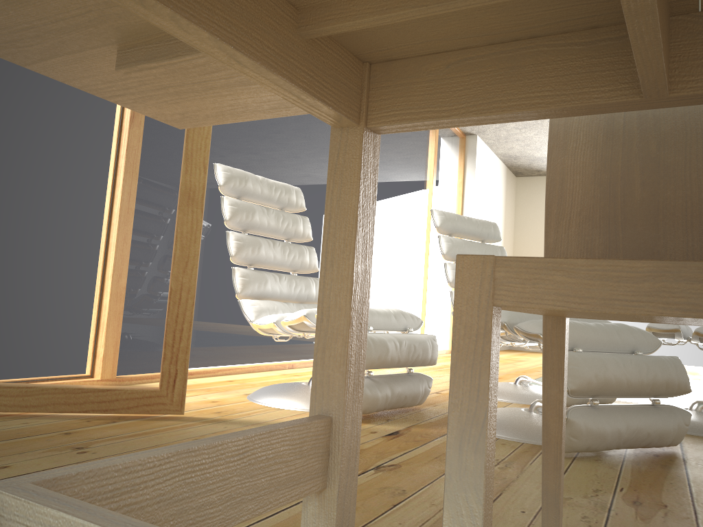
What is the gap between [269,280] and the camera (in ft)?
8.38

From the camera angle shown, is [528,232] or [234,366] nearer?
[234,366]

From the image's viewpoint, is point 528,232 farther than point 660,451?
Yes

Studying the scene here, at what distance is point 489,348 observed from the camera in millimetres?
594

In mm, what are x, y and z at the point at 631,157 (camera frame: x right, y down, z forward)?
(423, -133, 919)

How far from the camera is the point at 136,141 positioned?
1.94 metres

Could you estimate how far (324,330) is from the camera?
827 millimetres

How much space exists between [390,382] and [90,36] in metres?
1.69

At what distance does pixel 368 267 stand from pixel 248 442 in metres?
0.30

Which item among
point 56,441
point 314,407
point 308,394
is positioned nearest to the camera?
point 314,407

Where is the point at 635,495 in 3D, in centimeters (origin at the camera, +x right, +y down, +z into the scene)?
(65, 57, 139)

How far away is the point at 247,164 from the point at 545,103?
8.95ft

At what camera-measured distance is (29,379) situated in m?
1.79

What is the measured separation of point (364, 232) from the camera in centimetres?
84

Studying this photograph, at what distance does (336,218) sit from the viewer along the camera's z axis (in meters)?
0.84

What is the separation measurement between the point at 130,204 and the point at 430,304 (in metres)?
4.40

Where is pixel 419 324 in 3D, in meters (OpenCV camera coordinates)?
(0.28, 0.33, 2.52)

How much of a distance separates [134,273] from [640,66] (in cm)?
165

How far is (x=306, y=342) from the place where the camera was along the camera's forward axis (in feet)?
12.8

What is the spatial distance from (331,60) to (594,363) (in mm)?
1357

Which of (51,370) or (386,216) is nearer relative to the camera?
(51,370)

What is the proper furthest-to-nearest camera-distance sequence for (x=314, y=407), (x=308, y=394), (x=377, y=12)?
(x=308, y=394) > (x=314, y=407) > (x=377, y=12)

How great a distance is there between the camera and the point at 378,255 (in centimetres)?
487
